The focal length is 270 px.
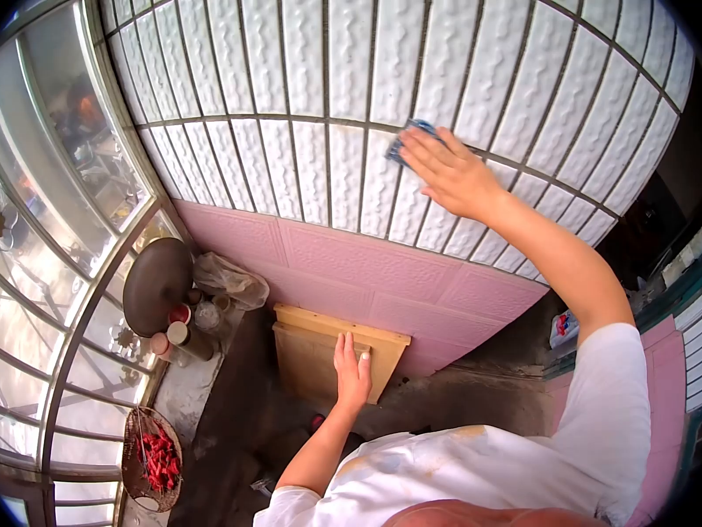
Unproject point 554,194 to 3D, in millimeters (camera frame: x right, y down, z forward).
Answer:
(325, -109, 326)

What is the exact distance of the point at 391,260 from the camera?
58.1cm

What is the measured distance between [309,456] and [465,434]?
262mm

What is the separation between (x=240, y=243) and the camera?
69.1 centimetres

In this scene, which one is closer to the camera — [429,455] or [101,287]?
[429,455]

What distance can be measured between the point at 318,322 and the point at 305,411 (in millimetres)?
729

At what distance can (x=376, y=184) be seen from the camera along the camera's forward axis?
1.401ft

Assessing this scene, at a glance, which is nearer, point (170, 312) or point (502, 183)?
point (502, 183)

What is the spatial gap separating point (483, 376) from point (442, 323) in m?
0.882

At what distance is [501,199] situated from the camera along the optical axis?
305 millimetres

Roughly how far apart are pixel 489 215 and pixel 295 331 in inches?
30.34

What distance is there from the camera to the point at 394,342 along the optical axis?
86.6 cm

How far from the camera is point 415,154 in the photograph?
0.337 metres

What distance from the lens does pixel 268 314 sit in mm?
1003

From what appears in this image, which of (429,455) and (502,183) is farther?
(502,183)

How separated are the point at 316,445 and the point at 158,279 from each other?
580 millimetres

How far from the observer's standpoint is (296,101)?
0.326 meters

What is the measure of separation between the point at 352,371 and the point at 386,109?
0.430 meters

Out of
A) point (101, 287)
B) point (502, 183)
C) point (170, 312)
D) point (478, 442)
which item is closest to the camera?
point (478, 442)

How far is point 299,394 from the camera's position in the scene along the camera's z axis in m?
1.188

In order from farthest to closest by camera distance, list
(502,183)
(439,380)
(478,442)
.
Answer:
(439,380) → (502,183) → (478,442)

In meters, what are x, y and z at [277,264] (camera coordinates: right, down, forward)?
(-0.204, 0.003, 0.732)

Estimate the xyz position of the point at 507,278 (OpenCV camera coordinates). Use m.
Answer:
(0.345, 0.032, 0.522)
